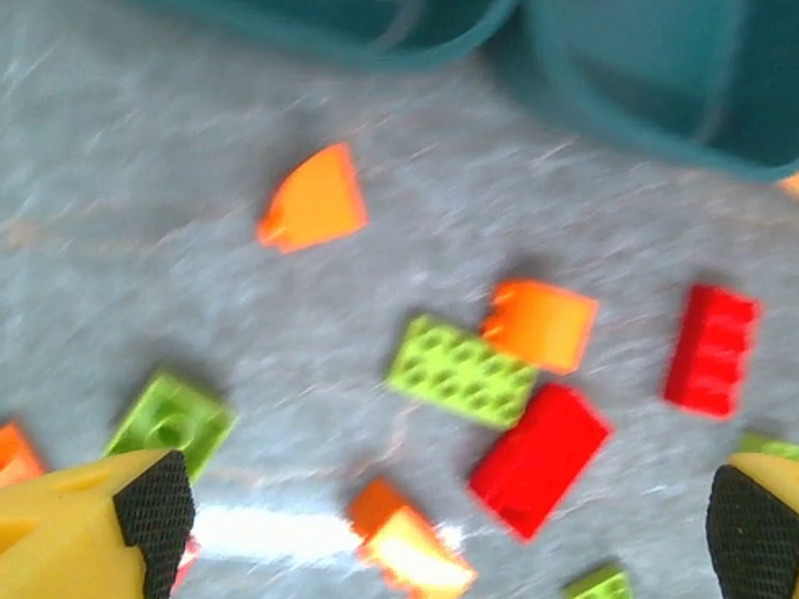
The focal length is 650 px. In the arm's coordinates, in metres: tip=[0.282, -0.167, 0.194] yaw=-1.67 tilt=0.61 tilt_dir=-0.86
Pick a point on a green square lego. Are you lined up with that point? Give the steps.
Green square lego: at (443, 366)
Going straight down, the gripper lands at: (258, 327)
Error right in the image ≈ 0.075 m
Error up in the image ≈ -0.022 m
Image right, in the arm's axes = (cos(yaw), sin(yaw)) = (cos(-1.67), sin(-1.67)) = (-0.099, -0.995)
Image up, in the arm's axes = (-sin(yaw), cos(yaw)) = (0.995, -0.099)
Move = error right × image right + error up × image up = 0.075 × (-0.099, -0.995) + (-0.022) × (0.995, -0.099) = (-0.029, -0.072) m
Goal = tip + move = (0.282, -0.167) + (-0.029, -0.072) = (0.253, -0.239) m
Length of the move = √((-0.029)² + (-0.072)²) = 0.078 m
Lined up (within 0.02 m)? 0.078 ≥ 0.02, so no
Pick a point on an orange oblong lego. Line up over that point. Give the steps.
Orange oblong lego: at (315, 209)
Going straight down, the gripper lands at: (258, 327)
Error right in the image ≈ 0.016 m
Error up in the image ≈ 0.045 m
Image right, in the arm's axes = (cos(yaw), sin(yaw)) = (cos(-1.67), sin(-1.67)) = (-0.099, -0.995)
Image up, in the arm's axes = (-sin(yaw), cos(yaw)) = (0.995, -0.099)
Move = error right × image right + error up × image up = 0.016 × (-0.099, -0.995) + 0.045 × (0.995, -0.099) = (0.043, -0.020) m
Goal = tip + move = (0.282, -0.167) + (0.043, -0.020) = (0.325, -0.187) m
Length of the move = √(0.043² + (-0.020)²) = 0.047 m
Lined up already (within 0.02 m)? 0.047 ≥ 0.02, so no
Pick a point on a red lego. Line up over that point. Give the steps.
Red lego: at (524, 476)
Going straight down, the gripper lands at: (258, 327)
Error right in the image ≈ 0.107 m
Error up in the image ≈ -0.071 m
Image right, in the arm's axes = (cos(yaw), sin(yaw)) = (cos(-1.67), sin(-1.67)) = (-0.099, -0.995)
Image up, in the arm's axes = (-sin(yaw), cos(yaw)) = (0.995, -0.099)
Move = error right × image right + error up × image up = 0.107 × (-0.099, -0.995) + (-0.071) × (0.995, -0.099) = (-0.081, -0.099) m
Goal = tip + move = (0.282, -0.167) + (-0.081, -0.099) = (0.201, -0.266) m
Length of the move = √((-0.081)² + (-0.099)²) = 0.128 m
Lined up already (within 0.02 m)? 0.128 ≥ 0.02, so no
